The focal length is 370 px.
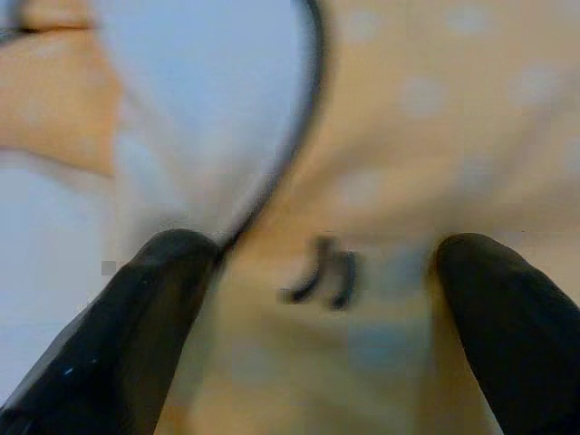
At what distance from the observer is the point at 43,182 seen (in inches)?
5.62

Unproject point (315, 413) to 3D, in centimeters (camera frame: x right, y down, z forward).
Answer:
(0.6, 4.9, 9.3)

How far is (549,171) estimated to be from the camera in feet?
0.311

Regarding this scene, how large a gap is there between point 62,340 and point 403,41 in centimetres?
9.8

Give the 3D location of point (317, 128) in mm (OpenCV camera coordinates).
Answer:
(7, -22, 92)

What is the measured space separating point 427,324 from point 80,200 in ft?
0.411

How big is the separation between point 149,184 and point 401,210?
0.069 meters

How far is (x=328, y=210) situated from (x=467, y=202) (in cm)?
3.7

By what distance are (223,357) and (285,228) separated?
0.122ft

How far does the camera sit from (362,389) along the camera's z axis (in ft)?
0.305

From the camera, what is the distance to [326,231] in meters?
0.096

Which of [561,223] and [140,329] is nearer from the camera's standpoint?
[140,329]

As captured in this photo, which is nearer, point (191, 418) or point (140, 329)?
point (140, 329)

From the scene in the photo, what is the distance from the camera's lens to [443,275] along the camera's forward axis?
9.5cm

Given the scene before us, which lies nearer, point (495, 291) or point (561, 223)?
point (495, 291)

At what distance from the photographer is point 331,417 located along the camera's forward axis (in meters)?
0.092

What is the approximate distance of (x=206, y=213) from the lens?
10.0 centimetres

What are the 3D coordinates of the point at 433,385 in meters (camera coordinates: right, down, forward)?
(0.036, 0.042, 0.093)

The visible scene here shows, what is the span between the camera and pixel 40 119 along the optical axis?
14.2 centimetres

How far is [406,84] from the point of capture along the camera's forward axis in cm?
9.1

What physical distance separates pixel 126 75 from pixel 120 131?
0.017 meters
